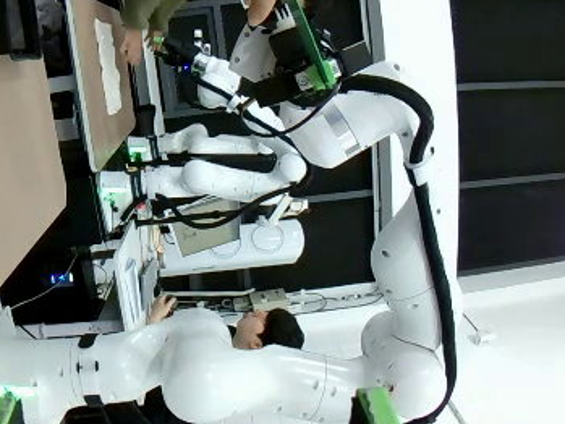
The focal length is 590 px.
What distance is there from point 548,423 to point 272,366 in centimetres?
348.1

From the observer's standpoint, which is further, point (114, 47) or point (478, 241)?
point (478, 241)

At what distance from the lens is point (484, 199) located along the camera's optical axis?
5299mm

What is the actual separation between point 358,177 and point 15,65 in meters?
4.495

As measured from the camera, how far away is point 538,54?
5.021m

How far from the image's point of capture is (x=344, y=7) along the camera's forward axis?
15.219ft

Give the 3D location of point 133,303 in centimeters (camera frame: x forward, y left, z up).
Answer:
(217.3, 56.6, -35.0)

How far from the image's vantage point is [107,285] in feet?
8.293

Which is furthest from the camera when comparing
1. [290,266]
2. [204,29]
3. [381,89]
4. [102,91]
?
[290,266]

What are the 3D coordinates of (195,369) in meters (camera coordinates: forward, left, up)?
(0.794, 0.119, -0.221)

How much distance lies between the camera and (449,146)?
4954 millimetres

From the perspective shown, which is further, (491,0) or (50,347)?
(491,0)

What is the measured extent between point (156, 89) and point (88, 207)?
276.7cm

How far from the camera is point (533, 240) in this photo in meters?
5.507

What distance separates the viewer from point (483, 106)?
16.592 ft

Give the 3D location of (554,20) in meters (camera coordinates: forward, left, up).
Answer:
(4.969, -2.614, 1.800)

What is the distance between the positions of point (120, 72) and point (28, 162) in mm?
1885

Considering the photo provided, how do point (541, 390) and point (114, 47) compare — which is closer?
point (114, 47)

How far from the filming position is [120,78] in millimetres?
2498

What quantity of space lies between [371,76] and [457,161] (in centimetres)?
455.0

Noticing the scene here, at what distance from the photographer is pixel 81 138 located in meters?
1.780

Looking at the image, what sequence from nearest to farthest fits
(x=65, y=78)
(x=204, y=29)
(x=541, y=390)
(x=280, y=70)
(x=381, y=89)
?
1. (x=280, y=70)
2. (x=381, y=89)
3. (x=65, y=78)
4. (x=541, y=390)
5. (x=204, y=29)

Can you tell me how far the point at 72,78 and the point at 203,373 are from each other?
4.129ft
